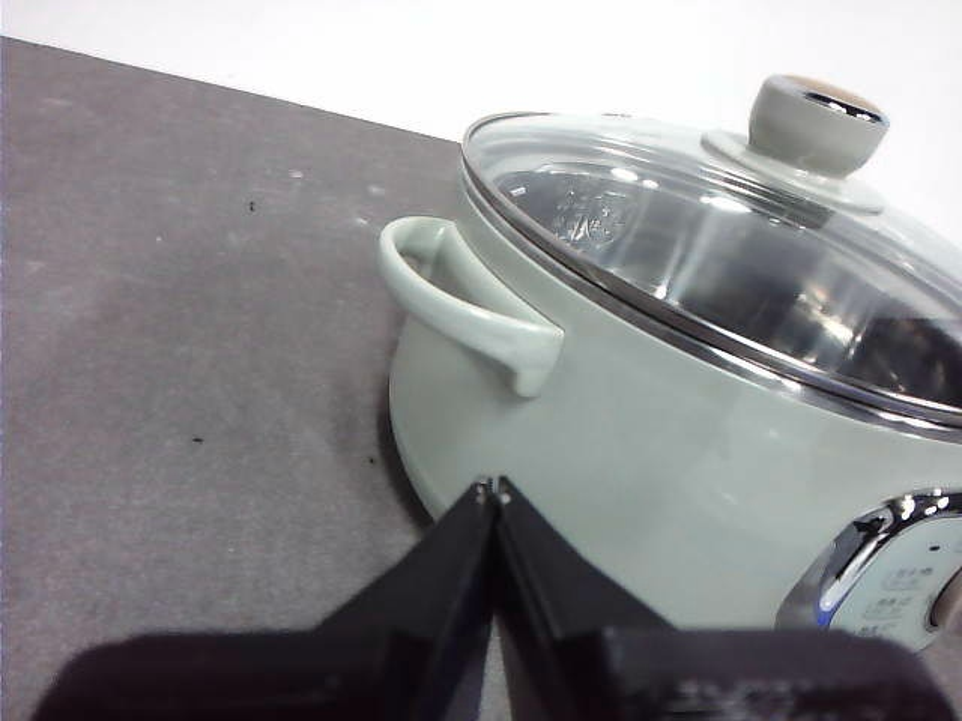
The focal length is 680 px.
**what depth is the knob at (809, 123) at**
0.233 m

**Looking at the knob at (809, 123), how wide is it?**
0.043 m

